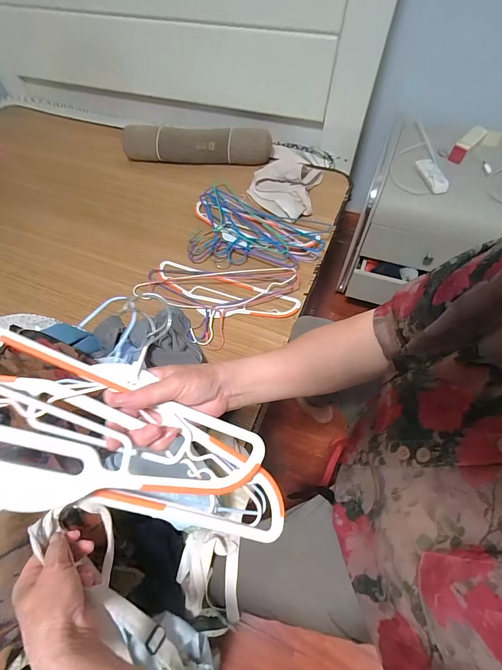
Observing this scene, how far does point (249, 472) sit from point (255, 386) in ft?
0.302

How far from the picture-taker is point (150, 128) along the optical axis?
107.6 cm

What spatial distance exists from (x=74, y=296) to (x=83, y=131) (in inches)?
31.62

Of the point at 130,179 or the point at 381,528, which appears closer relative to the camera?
the point at 381,528

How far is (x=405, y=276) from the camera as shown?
3.597 feet

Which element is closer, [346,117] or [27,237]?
[27,237]

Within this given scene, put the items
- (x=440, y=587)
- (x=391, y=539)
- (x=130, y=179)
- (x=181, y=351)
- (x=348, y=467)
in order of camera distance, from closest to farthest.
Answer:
(x=440, y=587) → (x=391, y=539) → (x=348, y=467) → (x=181, y=351) → (x=130, y=179)

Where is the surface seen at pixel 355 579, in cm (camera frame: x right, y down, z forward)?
(10.5, 24.8, 30.5)

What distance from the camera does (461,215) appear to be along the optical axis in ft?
3.142

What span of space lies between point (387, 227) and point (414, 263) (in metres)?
0.167

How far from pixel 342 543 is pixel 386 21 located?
1455 millimetres

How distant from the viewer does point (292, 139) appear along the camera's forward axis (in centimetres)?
113.9

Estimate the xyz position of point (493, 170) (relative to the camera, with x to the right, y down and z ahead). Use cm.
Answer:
(69.8, -47.0, 97.3)

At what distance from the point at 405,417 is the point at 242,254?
2.204ft

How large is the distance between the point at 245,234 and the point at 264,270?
0.500 feet

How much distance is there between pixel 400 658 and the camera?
0.747 feet

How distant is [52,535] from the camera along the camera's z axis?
326mm

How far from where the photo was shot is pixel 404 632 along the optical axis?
24.0 centimetres

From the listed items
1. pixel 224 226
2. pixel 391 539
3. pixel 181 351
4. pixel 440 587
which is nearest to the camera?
pixel 440 587

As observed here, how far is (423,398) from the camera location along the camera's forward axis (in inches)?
11.41

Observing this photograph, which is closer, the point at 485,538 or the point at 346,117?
the point at 485,538

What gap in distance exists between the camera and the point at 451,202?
0.947 m

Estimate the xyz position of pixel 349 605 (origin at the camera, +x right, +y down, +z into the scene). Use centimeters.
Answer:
(13.0, 36.1, 39.9)
